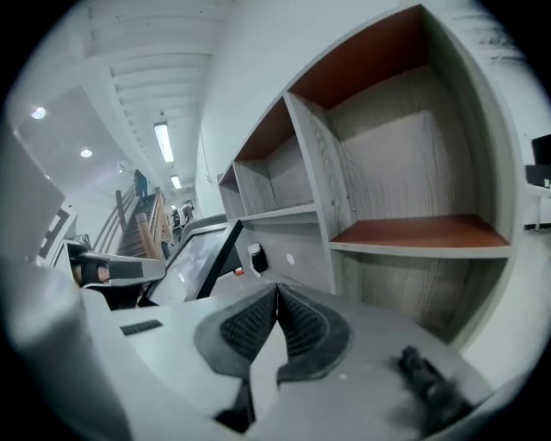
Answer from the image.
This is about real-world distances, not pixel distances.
| point 299,195 to point 291,234 straight line | 162 mm |
| farthest of point 299,195 and point 259,338 | point 299,195 |
| 3D distance between point 259,338 and point 300,123 | 270 mm |
